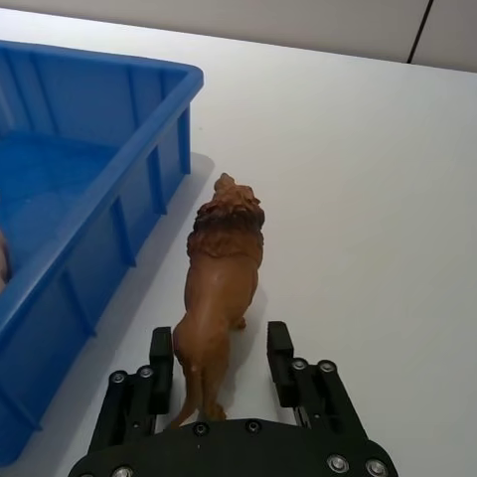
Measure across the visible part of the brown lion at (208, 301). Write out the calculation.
Actual span ~ 2.8 cm
Opposite edges: (185, 298), (248, 307)
Apparent span = sqrt((248 - 185)**2 + (307 - 298)**2) = 64 px
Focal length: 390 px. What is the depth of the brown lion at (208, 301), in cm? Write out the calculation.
Depth = focal length * actual span / apparent span = 390 * 2.8 / 64 = 17.1 cm
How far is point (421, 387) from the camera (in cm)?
18.3
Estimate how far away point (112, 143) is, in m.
0.305
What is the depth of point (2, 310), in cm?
12.5
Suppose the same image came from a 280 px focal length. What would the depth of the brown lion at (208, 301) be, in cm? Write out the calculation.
Depth = focal length * actual span / apparent span = 280 * 2.8 / 64 = 12.2 cm
